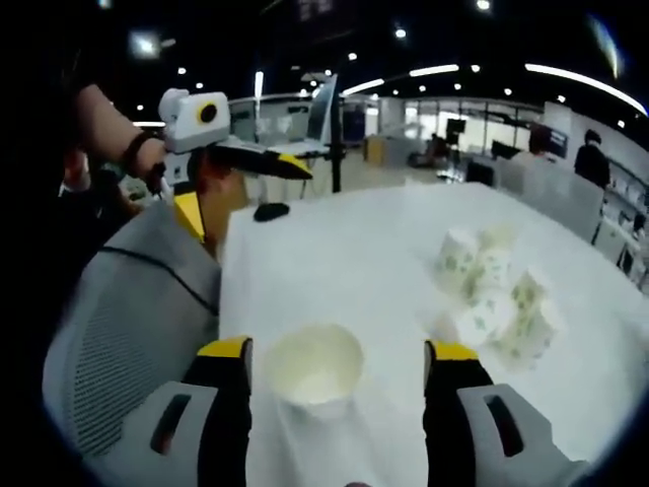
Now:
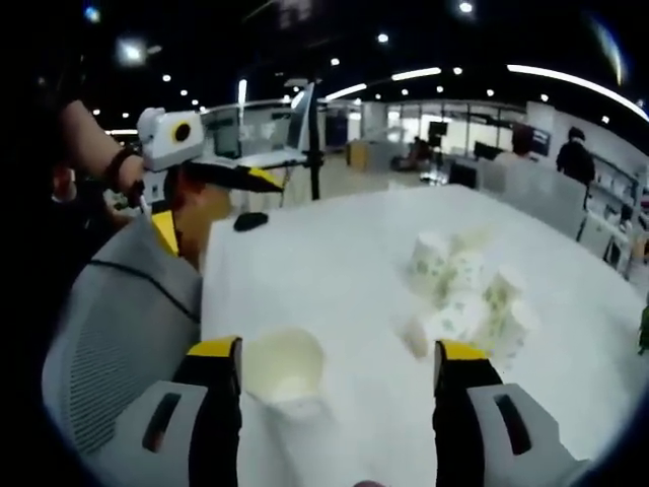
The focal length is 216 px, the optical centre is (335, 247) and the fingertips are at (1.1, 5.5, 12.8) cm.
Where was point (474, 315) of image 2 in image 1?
[504, 313]
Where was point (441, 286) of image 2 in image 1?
[468, 284]
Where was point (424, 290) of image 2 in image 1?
[451, 288]
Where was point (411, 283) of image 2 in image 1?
[439, 280]
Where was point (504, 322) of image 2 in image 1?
[532, 321]
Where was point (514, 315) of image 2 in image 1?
[543, 314]
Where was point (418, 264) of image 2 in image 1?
[447, 260]
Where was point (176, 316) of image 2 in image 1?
[193, 307]
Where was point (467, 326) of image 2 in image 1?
[498, 324]
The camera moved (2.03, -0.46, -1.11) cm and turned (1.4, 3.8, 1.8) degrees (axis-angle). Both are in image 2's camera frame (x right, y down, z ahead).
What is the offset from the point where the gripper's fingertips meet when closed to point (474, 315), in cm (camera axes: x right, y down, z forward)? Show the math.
Match in image 1: (504, 313)
Lens distortion: too large to triangulate
Depth ≈ 19.5 cm
Right of the camera ≈ 15.4 cm
Down from the camera ≈ 7.5 cm
From the fingertips = (right, down, depth) − fingertips = (15.4, 7.5, 19.5) − (1.1, 5.5, 12.8) = (14.3, 2.0, 6.7) cm
Between the fingers? no
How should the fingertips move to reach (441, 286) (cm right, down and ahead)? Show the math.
Match in image 1: (468, 284)
Lens distortion: too large to triangulate
Depth ≈ 30.0 cm
Right of the camera ≈ 16.4 cm
Down from the camera ≈ 6.1 cm
From the fingertips = (right, down, depth) − fingertips = (16.4, 6.1, 30.0) − (1.1, 5.5, 12.8) = (15.3, 0.6, 17.2) cm
Between the fingers? no
